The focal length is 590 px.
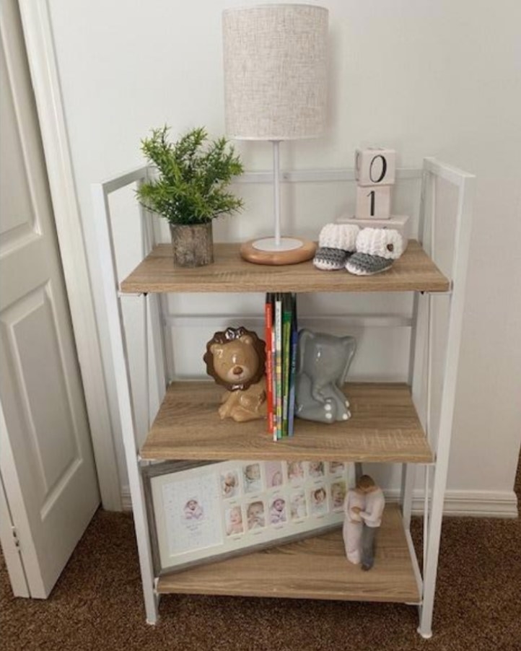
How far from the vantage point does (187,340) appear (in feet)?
5.06

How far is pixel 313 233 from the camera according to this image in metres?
1.42

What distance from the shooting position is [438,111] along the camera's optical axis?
4.29ft

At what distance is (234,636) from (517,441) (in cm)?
90

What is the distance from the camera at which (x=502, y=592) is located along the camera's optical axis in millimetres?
1447

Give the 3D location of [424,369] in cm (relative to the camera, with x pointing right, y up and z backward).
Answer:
(41, -11, -148)

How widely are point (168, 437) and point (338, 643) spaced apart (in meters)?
0.61

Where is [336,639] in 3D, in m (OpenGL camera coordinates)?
(0.17, -0.71, -1.33)

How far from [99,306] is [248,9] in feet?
2.69

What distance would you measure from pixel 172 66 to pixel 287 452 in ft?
2.88

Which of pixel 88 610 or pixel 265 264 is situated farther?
pixel 88 610

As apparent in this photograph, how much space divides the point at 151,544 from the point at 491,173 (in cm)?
115

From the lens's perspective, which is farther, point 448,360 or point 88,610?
point 88,610

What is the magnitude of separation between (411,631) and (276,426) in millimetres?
593

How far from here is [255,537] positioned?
1443mm

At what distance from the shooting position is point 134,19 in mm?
1281

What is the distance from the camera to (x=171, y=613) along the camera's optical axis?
142cm

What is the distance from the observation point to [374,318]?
147 centimetres

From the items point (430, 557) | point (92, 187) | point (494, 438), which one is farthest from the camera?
point (494, 438)

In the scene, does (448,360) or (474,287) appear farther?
(474,287)

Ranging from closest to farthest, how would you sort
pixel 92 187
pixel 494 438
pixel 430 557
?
pixel 92 187 → pixel 430 557 → pixel 494 438

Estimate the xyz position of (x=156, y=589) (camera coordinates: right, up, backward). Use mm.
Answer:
(-237, -605, -1353)

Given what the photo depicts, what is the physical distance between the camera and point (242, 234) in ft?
4.69
